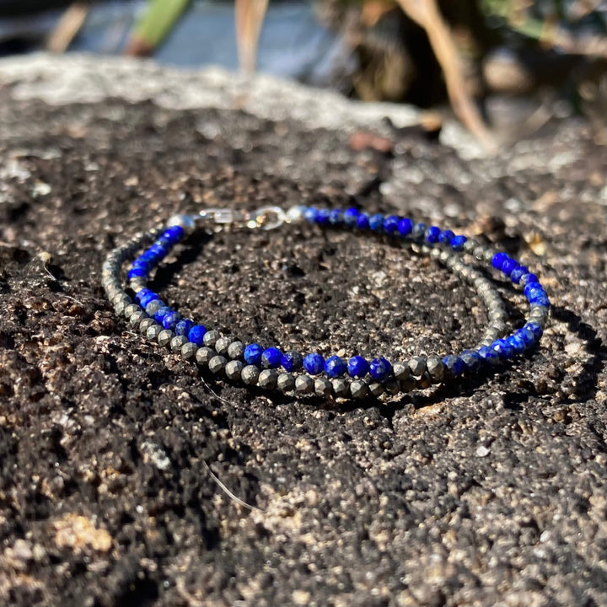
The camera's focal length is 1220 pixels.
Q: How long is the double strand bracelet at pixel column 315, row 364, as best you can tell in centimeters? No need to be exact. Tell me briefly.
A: Somewhere around 6 cm.
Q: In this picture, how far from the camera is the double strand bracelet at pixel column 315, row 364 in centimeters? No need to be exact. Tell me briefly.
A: About 17 cm from the camera.
